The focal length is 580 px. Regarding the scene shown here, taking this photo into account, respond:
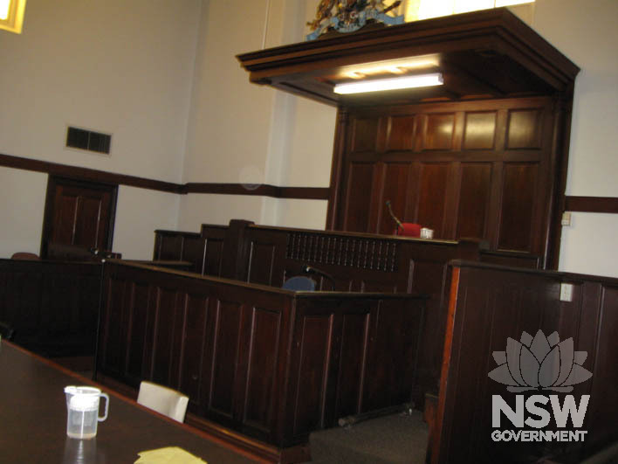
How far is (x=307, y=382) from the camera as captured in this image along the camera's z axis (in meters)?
3.61

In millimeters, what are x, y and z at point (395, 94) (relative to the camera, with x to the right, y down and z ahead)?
(1002, -1581, 6640)

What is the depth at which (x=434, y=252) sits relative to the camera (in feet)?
15.1

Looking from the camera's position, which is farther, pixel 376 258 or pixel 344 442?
pixel 376 258

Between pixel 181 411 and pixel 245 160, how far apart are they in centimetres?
672

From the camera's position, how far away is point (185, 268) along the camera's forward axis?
5880 millimetres

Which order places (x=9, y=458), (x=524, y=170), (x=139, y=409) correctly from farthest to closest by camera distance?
(x=524, y=170) → (x=139, y=409) → (x=9, y=458)

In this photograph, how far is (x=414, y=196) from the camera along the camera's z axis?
270 inches

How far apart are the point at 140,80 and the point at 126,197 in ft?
6.24

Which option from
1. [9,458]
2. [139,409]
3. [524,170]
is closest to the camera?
[9,458]

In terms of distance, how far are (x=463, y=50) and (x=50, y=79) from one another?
6080mm

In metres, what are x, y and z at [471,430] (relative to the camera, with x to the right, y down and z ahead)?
(0.96, 1.17, 3.40)

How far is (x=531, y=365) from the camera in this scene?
3.85 m

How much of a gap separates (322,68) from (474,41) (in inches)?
62.6

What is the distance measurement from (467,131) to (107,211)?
5620mm

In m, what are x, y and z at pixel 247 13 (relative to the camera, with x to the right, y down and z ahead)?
(-0.95, -3.38, 8.92)

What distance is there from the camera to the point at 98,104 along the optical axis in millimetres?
8752

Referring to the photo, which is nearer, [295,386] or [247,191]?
[295,386]

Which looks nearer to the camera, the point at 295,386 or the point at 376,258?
the point at 295,386

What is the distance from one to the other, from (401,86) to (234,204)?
3.68 m

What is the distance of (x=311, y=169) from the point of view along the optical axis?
809cm

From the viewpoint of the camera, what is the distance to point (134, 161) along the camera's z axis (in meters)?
9.28

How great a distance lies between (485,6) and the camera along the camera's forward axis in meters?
6.40
